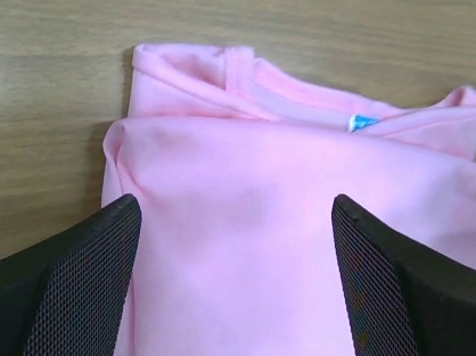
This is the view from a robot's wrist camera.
[request] Where is the pink shirt at [295, 236] left-right relative to the gripper fingers, and how far? Give it in cm. Roughly is fine. Return JSON. Positive means right.
[reply] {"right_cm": 3}
[request] How much more must the gripper move forward for its fingers to be level with the pink shirt at [295, 236]? Give it in cm. Roughly is fine. Return JSON.
[reply] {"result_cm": 3}
